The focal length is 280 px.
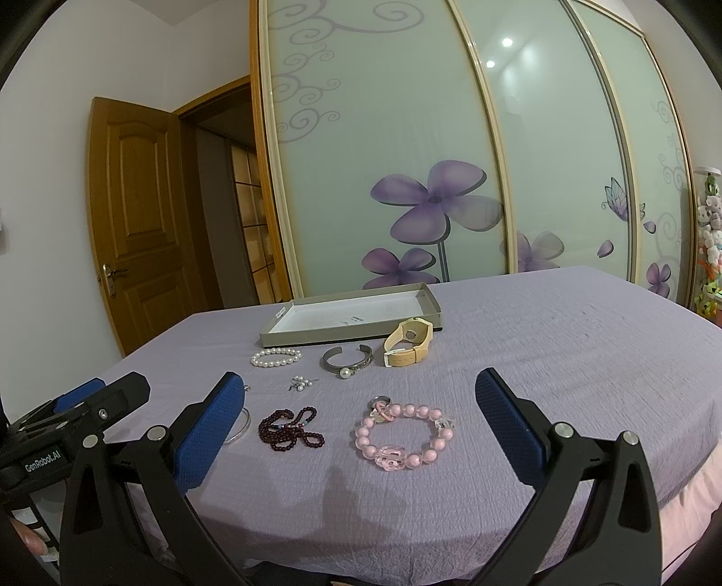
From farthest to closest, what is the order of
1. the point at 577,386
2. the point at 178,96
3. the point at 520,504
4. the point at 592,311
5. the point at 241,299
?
the point at 241,299 > the point at 178,96 > the point at 592,311 > the point at 577,386 > the point at 520,504

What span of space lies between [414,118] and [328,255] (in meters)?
0.596

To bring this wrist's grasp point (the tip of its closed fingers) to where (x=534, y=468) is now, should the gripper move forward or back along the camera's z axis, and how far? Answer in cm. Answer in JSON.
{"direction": "back", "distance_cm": 7.4}

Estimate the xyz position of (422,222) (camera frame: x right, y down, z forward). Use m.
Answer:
(0.218, -0.249, 0.940)

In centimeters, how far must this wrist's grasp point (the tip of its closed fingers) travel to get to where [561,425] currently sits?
9.1

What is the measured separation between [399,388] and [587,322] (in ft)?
1.029

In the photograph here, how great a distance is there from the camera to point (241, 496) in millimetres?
162

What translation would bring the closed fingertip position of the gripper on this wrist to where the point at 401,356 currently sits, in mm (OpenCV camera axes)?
(49, 41, 200)

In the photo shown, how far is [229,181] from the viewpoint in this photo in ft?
7.980

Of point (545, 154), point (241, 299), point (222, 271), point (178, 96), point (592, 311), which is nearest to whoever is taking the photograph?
point (592, 311)

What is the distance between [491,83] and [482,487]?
1.200 metres

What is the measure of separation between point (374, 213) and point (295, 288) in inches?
15.81

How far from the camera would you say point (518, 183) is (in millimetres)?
874

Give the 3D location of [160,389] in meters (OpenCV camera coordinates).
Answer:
(-0.309, 0.149, 0.330)

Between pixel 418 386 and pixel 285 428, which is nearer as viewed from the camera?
pixel 285 428

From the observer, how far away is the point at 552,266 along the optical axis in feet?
3.161

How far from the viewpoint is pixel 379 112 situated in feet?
2.747

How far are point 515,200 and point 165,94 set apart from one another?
8.169ft

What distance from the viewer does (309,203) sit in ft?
3.127

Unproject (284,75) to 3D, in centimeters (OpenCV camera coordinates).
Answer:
(-29.4, -84.7, 80.9)

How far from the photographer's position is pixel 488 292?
0.538 m

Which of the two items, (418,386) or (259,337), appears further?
(259,337)

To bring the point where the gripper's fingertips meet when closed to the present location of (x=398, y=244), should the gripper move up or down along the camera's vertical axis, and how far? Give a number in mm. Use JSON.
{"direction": "up", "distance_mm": 206}

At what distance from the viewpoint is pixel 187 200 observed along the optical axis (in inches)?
64.75

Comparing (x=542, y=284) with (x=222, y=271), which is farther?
(x=222, y=271)

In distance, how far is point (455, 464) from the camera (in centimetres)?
17.5

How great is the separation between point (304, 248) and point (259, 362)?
26.55 inches
